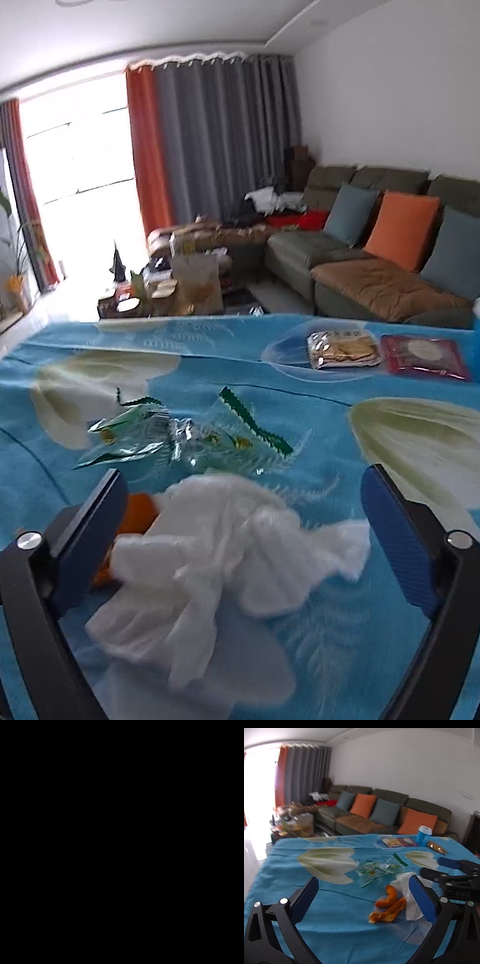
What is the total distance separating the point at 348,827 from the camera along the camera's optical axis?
4.975 feet

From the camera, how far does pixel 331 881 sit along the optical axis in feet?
0.729

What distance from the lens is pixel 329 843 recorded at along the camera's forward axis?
13.83 inches

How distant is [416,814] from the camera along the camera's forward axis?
4.376 feet

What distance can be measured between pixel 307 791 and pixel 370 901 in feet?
12.901

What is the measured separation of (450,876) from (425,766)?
80.02 inches

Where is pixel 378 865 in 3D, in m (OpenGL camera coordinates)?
(0.044, -0.051, -0.286)

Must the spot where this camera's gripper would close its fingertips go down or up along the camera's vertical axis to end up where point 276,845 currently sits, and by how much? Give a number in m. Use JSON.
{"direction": "up", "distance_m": 0.035}

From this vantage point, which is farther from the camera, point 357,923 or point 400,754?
point 400,754

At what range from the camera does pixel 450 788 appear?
113.6 centimetres

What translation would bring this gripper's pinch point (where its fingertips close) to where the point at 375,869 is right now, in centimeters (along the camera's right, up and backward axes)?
(3.1, -2.4, -13.8)

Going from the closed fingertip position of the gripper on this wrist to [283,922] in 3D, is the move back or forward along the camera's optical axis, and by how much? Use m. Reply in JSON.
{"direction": "back", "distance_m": 0.091}

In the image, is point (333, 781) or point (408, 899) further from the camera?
point (333, 781)

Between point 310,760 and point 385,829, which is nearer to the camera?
point 385,829

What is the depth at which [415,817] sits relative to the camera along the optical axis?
1.332 meters

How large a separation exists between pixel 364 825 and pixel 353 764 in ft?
6.804

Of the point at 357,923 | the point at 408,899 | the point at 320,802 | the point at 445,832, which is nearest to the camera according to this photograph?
the point at 357,923

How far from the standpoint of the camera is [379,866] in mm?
282

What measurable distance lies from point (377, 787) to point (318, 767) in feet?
8.040

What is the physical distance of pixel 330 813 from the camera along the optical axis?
6.216 ft

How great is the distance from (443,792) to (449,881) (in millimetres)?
1839

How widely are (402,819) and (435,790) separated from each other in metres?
0.790

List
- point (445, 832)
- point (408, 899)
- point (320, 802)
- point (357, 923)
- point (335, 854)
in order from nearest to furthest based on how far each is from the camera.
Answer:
point (357, 923), point (408, 899), point (335, 854), point (445, 832), point (320, 802)

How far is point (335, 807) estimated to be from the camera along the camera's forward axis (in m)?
2.259

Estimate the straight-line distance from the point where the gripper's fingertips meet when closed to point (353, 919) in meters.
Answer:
0.091

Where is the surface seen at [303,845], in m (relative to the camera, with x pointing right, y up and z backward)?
(-0.186, 0.002, -0.322)

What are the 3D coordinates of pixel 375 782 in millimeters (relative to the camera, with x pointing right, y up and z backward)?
(279, 1356, -2123)
